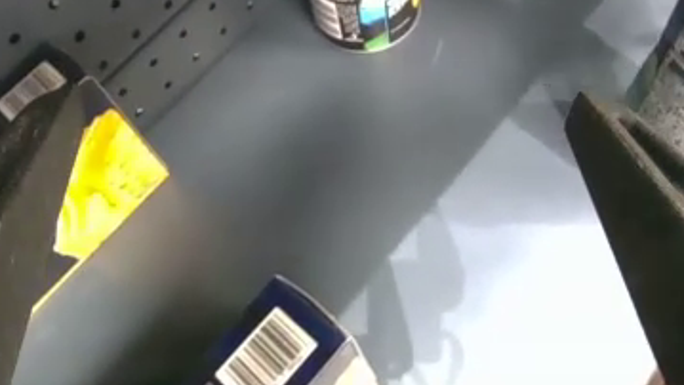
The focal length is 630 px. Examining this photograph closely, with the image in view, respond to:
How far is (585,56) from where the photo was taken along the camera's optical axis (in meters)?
0.37

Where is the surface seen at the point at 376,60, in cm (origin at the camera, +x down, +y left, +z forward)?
(-8.1, -2.0, 38.3)

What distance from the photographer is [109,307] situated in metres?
0.33

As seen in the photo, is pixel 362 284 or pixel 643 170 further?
pixel 362 284

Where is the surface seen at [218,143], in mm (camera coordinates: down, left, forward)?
(-29, 75, 373)

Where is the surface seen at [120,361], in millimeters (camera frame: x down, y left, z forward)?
(87, 114, 319)

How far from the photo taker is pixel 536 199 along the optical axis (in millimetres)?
336

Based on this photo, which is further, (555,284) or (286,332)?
(555,284)

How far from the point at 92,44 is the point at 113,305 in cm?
14.2

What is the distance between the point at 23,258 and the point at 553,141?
0.30 metres

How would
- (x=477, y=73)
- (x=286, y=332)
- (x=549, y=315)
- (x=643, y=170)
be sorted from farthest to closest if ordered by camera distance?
(x=477, y=73), (x=549, y=315), (x=286, y=332), (x=643, y=170)

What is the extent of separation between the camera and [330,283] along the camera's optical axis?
328 mm

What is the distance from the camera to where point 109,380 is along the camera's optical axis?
315 mm

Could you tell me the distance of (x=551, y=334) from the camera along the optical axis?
0.31 meters

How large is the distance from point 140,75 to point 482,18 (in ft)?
0.69

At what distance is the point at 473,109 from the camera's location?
0.36m

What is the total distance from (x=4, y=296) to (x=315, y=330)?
0.14m

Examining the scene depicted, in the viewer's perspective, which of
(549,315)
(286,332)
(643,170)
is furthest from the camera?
(549,315)

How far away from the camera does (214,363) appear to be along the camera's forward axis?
213mm

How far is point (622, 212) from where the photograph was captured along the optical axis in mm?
112

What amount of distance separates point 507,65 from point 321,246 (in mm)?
153

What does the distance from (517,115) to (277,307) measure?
20.2 cm
